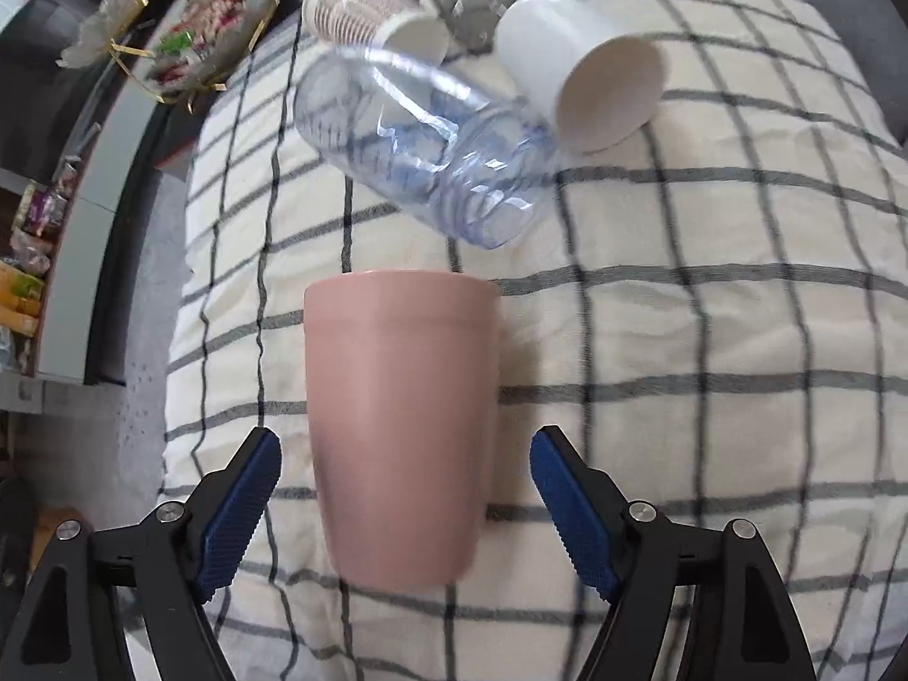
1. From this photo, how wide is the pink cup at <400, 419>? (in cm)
6.4
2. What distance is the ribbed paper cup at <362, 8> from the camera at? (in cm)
17.6
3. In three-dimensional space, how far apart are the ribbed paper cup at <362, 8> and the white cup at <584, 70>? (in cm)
14.8
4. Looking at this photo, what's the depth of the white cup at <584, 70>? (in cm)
11.2
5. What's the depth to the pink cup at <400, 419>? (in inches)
4.5
